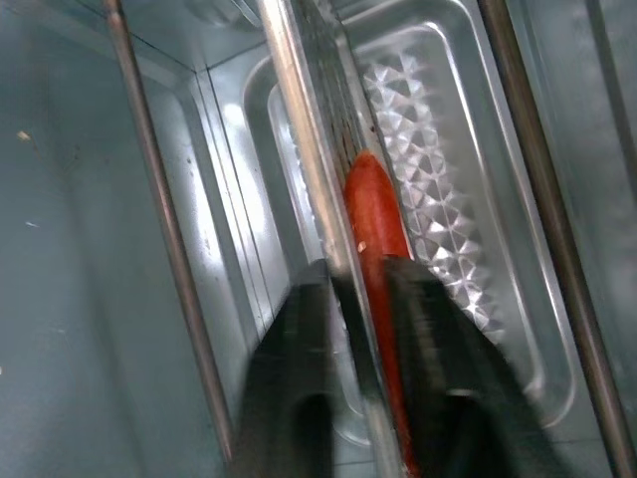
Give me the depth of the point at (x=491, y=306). 244 millimetres
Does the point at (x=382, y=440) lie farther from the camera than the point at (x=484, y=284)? No
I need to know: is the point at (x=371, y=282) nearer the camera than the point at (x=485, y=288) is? Yes
